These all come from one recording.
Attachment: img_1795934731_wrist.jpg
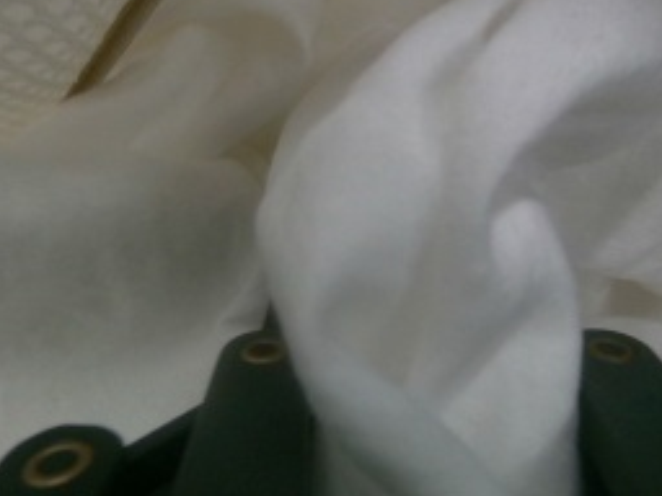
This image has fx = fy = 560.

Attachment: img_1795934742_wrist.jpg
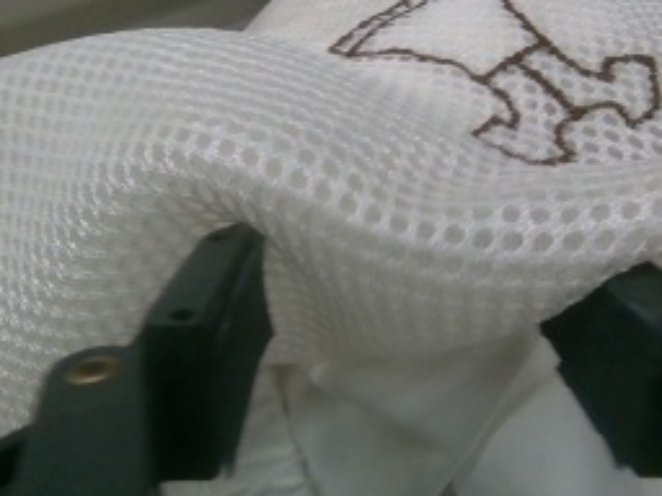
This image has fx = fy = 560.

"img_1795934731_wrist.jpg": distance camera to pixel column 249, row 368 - 7.7 cm.
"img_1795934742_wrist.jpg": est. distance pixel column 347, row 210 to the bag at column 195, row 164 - 2.7 cm.
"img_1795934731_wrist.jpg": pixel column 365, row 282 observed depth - 7.7 cm.
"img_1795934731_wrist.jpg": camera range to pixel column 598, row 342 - 7.9 cm.
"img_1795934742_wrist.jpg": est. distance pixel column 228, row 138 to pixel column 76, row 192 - 3.1 cm.
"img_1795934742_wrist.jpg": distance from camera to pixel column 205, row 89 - 10.3 cm.
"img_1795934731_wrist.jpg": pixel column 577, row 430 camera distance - 6.9 cm.
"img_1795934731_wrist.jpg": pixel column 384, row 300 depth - 7.7 cm.
